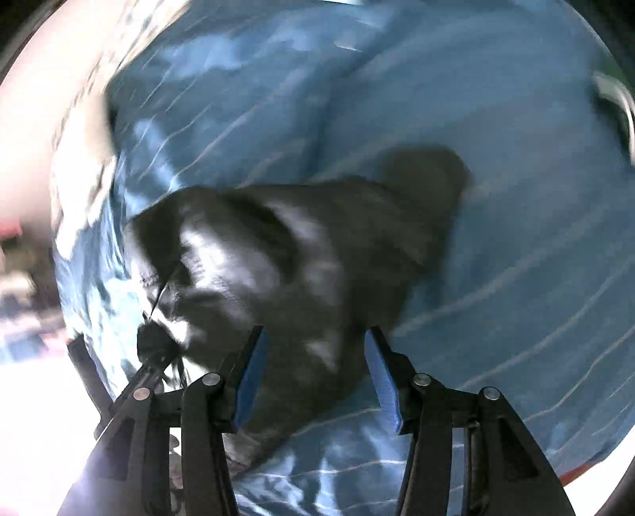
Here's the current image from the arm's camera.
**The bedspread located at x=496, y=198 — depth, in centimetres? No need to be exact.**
Its depth is about 12 centimetres.

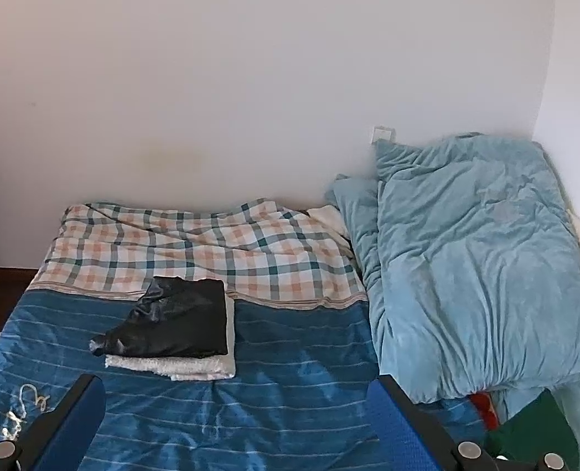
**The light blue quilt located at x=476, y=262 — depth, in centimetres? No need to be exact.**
Its depth is about 93 centimetres.

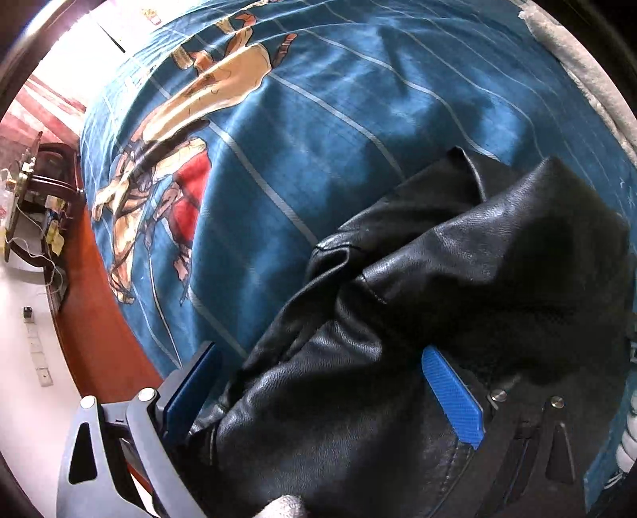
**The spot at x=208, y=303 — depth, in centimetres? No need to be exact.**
Its depth is about 13 centimetres.

